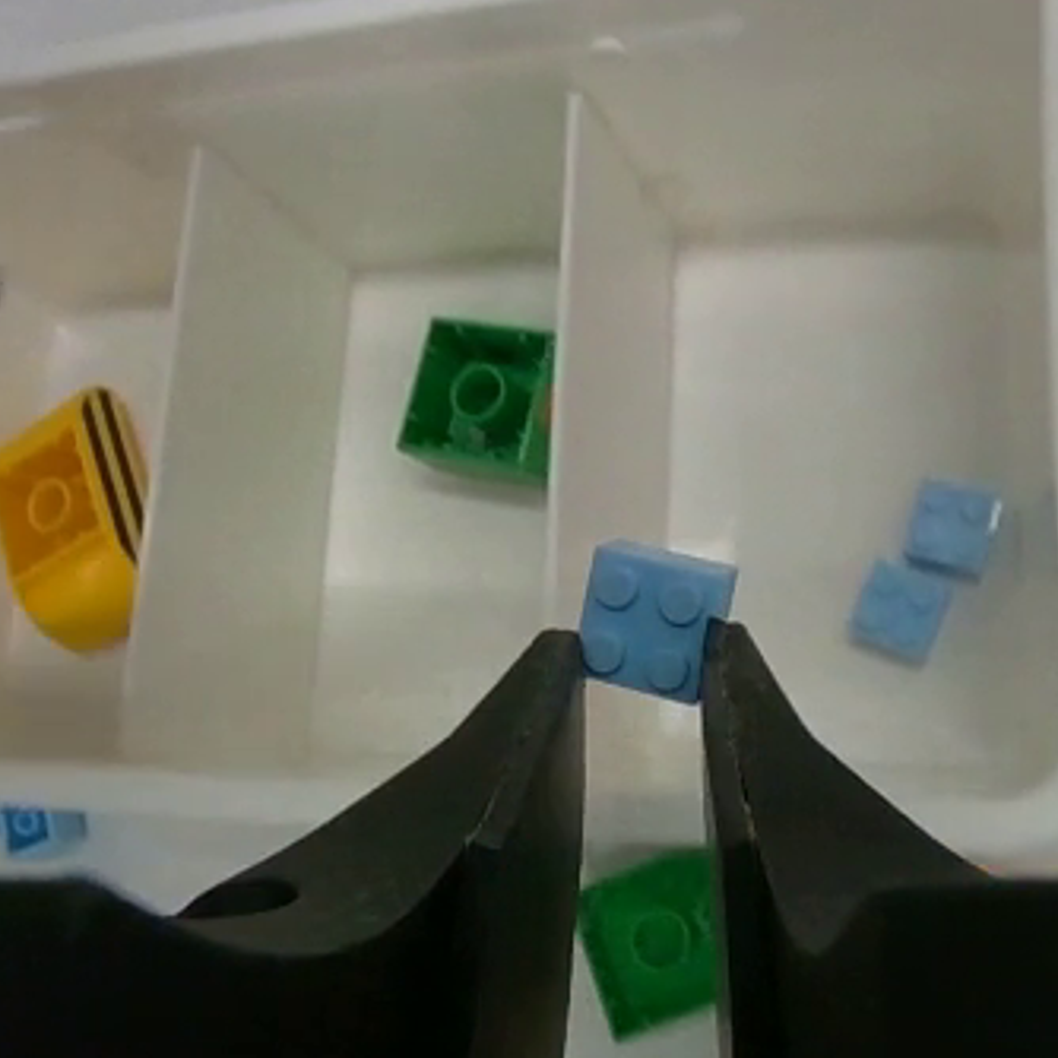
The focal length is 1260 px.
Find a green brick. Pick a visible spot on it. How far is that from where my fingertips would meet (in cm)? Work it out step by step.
Where the fingertips would meet: at (646, 656), depth ~ 14.9 cm
Green brick: at (644, 920), depth ~ 25.5 cm
Ahead = object depth - fingertip depth = 25.5 - 14.9 = 10.6 cm
Right of the fingertips ~ -0.4 cm
Down from the fingertips ~ 6.8 cm
Straight-line distance = sqrt(ahead**2 + right**2 + down**2) = sqrt(10.6**2 + (-0.4)**2 + 6.8**2) = 12.6 cm
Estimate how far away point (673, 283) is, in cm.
28.8
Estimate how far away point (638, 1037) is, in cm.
26.1
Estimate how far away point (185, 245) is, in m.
0.256
